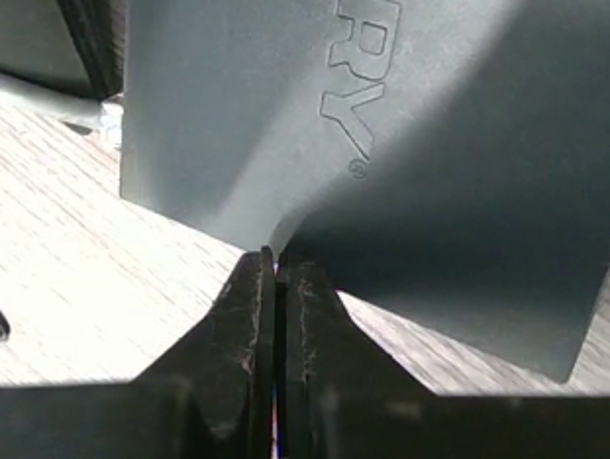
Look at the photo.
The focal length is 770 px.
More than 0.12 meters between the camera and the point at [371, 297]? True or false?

true

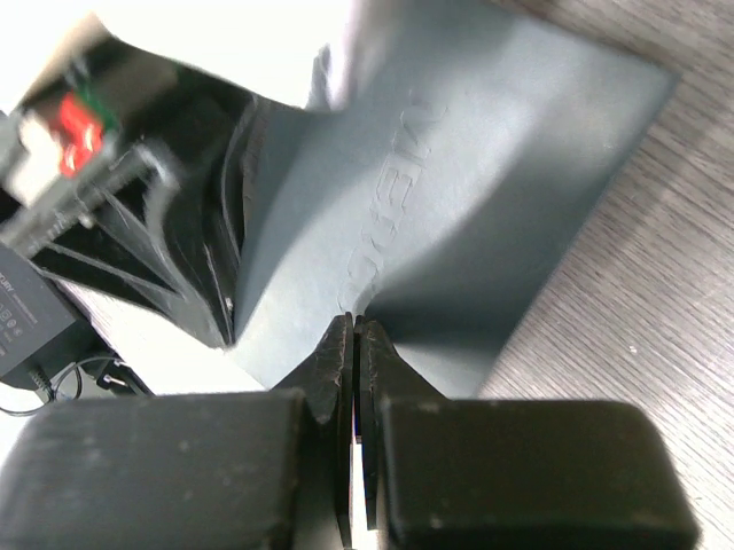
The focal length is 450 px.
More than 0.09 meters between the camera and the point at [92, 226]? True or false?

true

